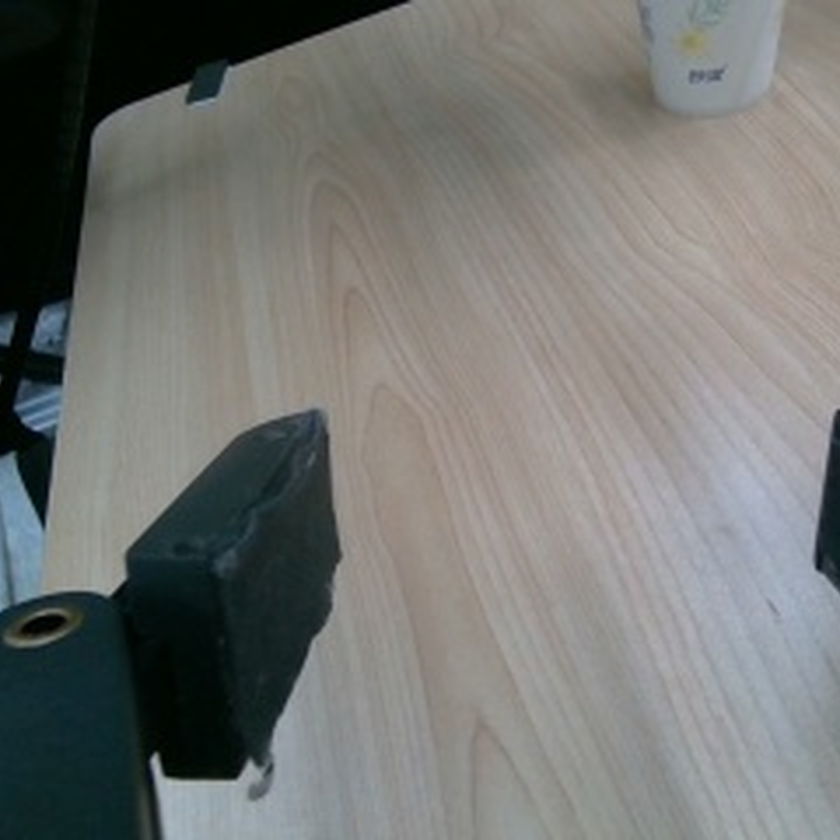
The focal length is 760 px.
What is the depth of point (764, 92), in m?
0.338
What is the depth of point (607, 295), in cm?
27.9
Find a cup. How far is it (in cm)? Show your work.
Position in the image: (712, 40)
Edge pixels: (649, 57), (775, 57)
Size in pixels = 775 - 649 = 126 px
Physical size ~ 5.4 cm
Distance = focal length * physical size / size in pixels = 760 * 5.4 / 126 = 32.6 cm
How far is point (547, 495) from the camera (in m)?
0.229
